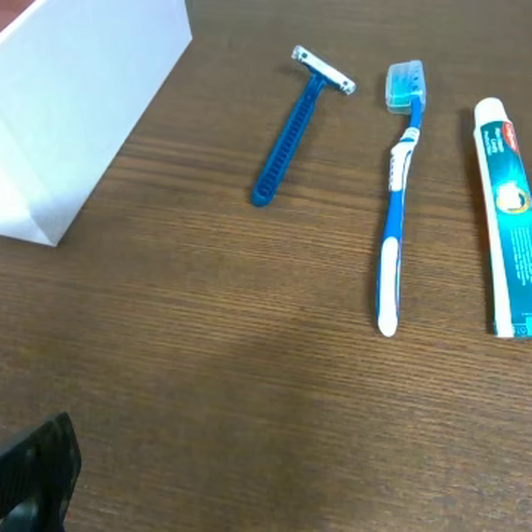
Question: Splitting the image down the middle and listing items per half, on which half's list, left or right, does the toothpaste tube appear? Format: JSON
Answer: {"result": "right"}

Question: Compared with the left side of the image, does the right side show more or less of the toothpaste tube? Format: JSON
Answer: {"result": "more"}

